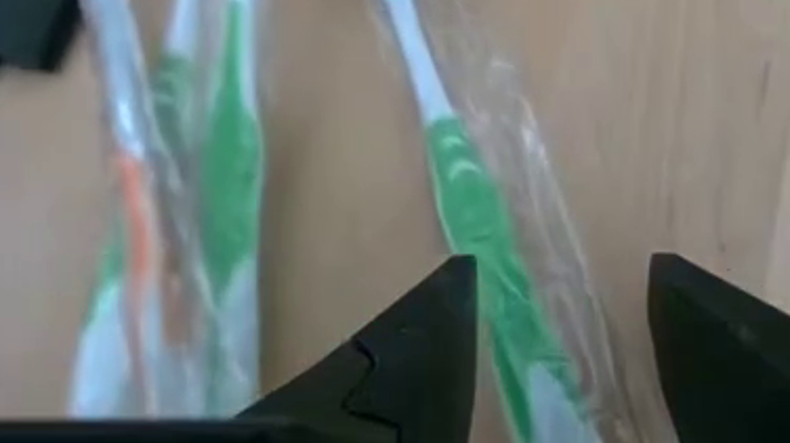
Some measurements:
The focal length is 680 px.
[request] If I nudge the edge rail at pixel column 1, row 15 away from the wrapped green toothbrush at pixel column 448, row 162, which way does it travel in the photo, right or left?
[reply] Left.
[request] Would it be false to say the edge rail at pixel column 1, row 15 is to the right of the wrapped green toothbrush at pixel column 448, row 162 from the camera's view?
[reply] Yes.
